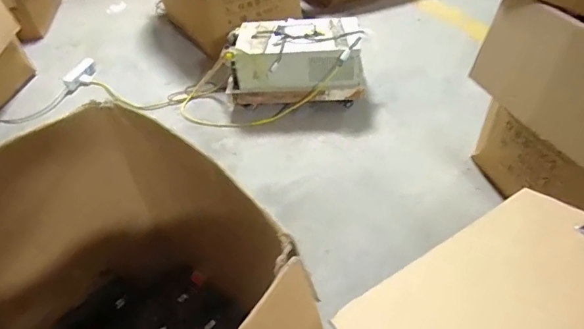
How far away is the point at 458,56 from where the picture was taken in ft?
5.19

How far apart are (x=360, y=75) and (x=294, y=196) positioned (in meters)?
0.50

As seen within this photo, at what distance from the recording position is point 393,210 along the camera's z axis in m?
1.18

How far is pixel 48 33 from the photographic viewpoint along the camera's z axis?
2.20 m

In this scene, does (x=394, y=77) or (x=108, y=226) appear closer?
(x=108, y=226)

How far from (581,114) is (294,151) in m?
0.77

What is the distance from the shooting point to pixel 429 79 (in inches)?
60.09

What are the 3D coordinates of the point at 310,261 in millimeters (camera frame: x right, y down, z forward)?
(44, 233, 1055)

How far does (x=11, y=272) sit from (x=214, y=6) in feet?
4.00

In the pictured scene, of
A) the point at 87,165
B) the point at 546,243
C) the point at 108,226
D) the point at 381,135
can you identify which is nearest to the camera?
the point at 546,243

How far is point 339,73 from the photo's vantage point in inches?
55.19

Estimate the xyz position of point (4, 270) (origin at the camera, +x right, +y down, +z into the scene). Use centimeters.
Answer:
(-48.9, 18.0, 74.6)

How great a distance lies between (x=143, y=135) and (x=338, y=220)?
0.57 meters

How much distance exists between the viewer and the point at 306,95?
1452 mm

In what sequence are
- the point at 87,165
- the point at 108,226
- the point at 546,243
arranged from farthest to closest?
the point at 108,226
the point at 87,165
the point at 546,243

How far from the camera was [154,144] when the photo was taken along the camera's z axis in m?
0.82

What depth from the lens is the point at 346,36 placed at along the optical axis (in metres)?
1.43

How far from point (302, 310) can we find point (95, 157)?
0.48 meters

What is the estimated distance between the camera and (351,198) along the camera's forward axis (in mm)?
1215

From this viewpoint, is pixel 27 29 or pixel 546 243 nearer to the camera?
pixel 546 243

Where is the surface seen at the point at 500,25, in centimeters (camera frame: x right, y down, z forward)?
(46.4, -31.0, 97.7)

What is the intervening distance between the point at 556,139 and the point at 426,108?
1.930 feet

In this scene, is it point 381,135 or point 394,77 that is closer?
point 381,135
